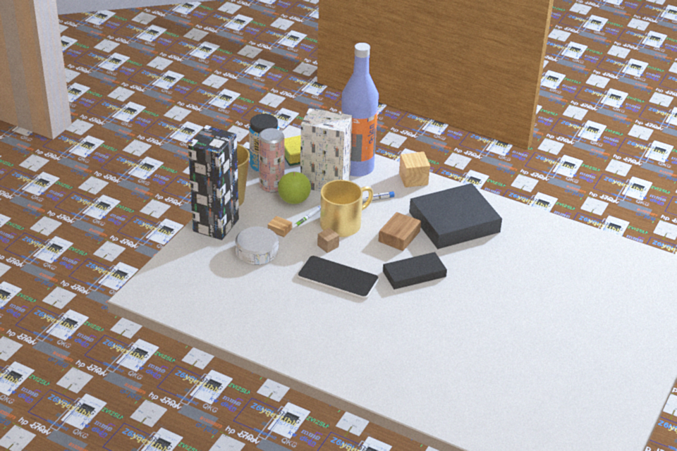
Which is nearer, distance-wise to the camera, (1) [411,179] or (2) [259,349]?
(2) [259,349]

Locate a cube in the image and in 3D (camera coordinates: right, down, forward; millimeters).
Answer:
(328, 240), at (-20, 30, 2491)

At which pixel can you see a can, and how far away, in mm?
[257,245], 2467 mm

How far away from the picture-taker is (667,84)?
4638mm

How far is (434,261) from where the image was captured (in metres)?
2.466

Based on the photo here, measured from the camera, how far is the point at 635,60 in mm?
4763

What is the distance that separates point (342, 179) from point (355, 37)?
1.832 metres

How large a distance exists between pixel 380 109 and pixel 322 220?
195.3cm

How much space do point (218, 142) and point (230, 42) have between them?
7.957 feet

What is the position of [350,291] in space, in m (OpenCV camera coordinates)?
(0.022, 0.126, 2.410)

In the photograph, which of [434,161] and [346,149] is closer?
[346,149]

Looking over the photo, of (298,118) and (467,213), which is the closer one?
(467,213)

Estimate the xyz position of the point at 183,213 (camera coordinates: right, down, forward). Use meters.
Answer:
(-0.488, -0.037, 3.964)

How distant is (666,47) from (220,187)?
2.888 m

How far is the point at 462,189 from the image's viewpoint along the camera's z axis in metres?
2.621

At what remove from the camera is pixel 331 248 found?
8.236ft

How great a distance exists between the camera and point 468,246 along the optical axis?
2.536 m

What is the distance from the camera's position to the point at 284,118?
4396mm

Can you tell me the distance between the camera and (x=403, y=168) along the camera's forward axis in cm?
268.0
